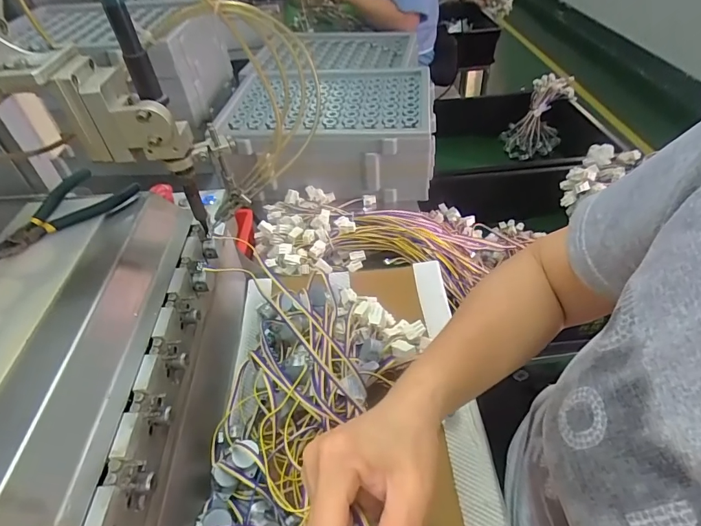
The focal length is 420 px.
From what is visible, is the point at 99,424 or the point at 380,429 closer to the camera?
the point at 380,429

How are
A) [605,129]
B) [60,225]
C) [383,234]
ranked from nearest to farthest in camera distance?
[60,225] < [383,234] < [605,129]

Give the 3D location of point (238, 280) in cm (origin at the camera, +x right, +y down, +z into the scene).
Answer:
(-15.6, 2.5, 58.4)

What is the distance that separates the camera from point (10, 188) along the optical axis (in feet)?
1.580

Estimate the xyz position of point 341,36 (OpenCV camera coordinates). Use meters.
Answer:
(-0.025, -0.622, 1.153)

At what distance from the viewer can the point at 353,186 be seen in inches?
31.91

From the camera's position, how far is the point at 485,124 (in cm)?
140.8

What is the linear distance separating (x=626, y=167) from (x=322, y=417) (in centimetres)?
98.8

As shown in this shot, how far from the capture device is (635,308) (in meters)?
0.223

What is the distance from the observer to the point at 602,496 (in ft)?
0.682

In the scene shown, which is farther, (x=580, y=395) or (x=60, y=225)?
(x=60, y=225)

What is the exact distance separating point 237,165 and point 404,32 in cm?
70.1

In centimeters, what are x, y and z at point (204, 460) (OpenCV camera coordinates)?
(-14.1, 19.1, 40.6)

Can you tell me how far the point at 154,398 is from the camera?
11.42 inches

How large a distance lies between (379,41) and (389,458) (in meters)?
1.131

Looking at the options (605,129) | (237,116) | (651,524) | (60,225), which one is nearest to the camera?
(651,524)

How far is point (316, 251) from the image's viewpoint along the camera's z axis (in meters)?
0.615

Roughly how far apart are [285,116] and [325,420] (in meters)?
0.608

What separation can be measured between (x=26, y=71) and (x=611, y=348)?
1.293 feet

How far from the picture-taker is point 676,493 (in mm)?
180

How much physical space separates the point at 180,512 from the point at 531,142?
1429mm

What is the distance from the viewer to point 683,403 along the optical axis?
187 mm

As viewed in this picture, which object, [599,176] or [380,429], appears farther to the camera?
[599,176]
